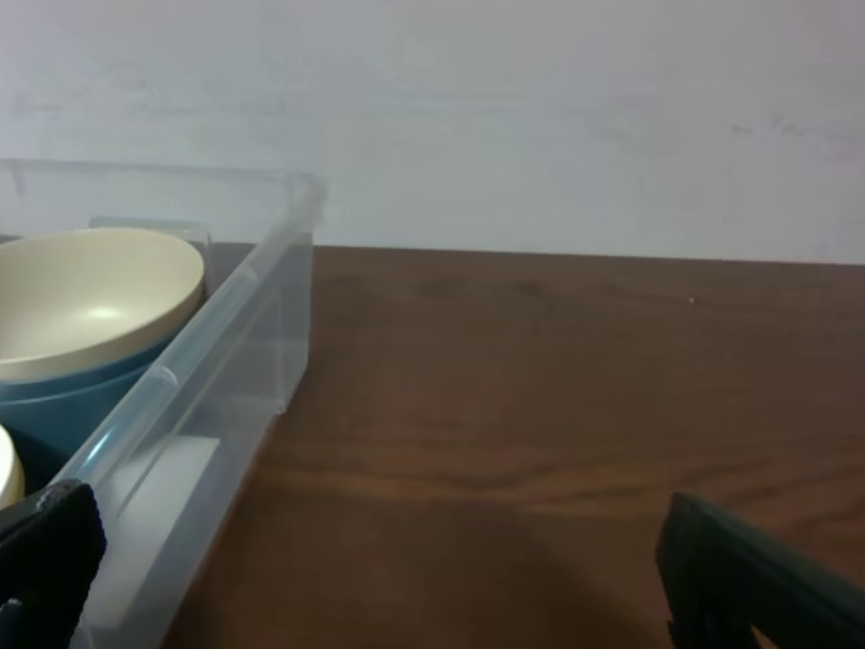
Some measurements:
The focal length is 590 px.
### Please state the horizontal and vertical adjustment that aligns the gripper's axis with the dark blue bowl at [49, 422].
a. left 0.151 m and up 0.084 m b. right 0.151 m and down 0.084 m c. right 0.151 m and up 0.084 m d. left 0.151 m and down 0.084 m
d. left 0.151 m and down 0.084 m

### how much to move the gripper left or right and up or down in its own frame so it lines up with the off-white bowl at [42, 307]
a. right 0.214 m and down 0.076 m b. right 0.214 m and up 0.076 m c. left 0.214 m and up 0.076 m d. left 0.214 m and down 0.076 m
d. left 0.214 m and down 0.076 m

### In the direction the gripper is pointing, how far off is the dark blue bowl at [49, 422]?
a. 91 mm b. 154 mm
b. 154 mm

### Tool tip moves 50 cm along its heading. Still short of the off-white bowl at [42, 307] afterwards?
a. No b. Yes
a. No

